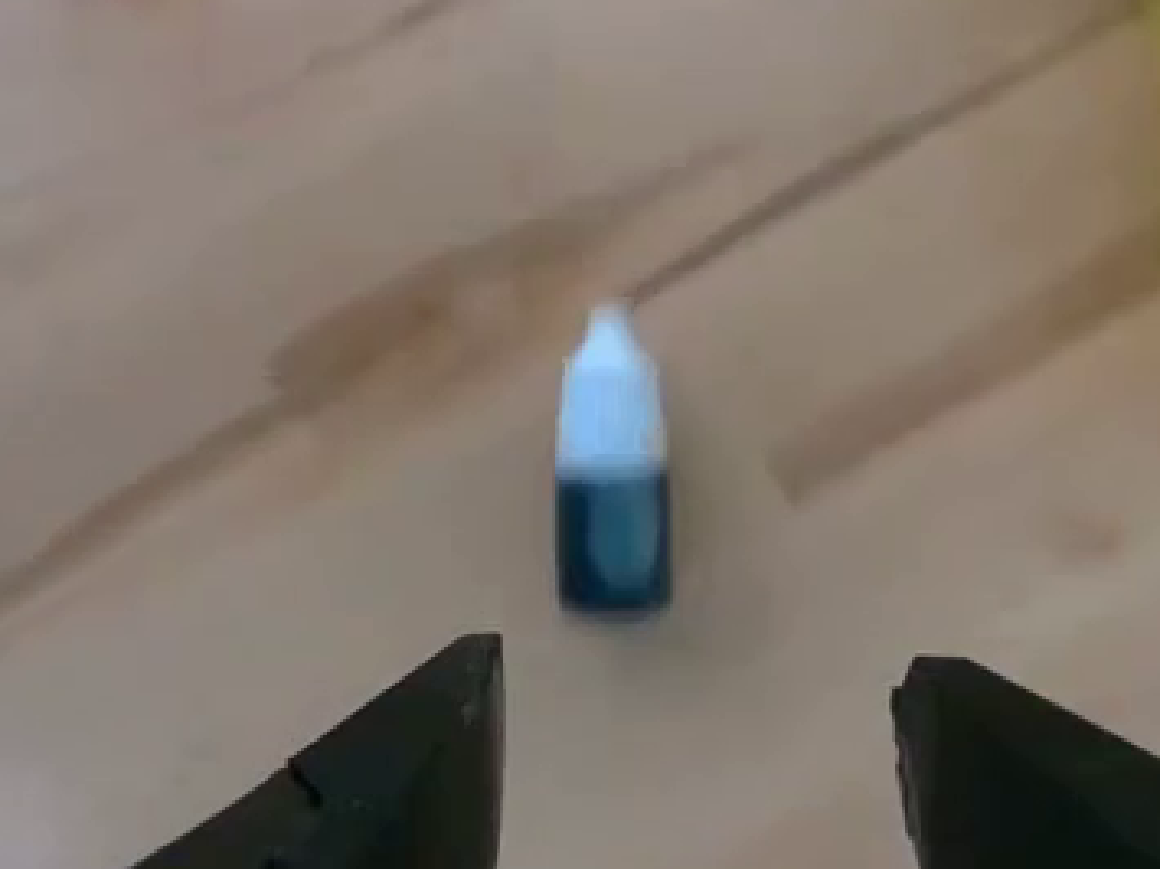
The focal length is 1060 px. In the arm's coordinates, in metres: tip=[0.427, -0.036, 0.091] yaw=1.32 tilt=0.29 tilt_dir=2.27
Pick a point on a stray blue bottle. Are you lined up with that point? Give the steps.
Stray blue bottle: pixel (609, 508)
Spot straight below the gripper: (619, 583)
Gap right in the image ~ -0.002 m
Gap up in the image ~ 0.012 m
Image right, in the arm's axes = (cos(yaw), sin(yaw)) = (cos(1.32), sin(1.32)) = (0.248, 0.969)
Image up, in the arm's axes = (-sin(yaw), cos(yaw)) = (-0.969, 0.248)
Move = gap right * image right + gap up * image up = -0.002 * (0.248, 0.969) + 0.012 * (-0.969, 0.248) = (-0.012, 0.001) m
New position = tip + move = (0.427, -0.036) + (-0.012, 0.001) = (0.415, -0.035) m
Length of the move = sqrt((-0.012)**2 + 0.001**2) = 0.012 m
Lined up (within 0.02 m)? 0.012 < 0.02, so yes
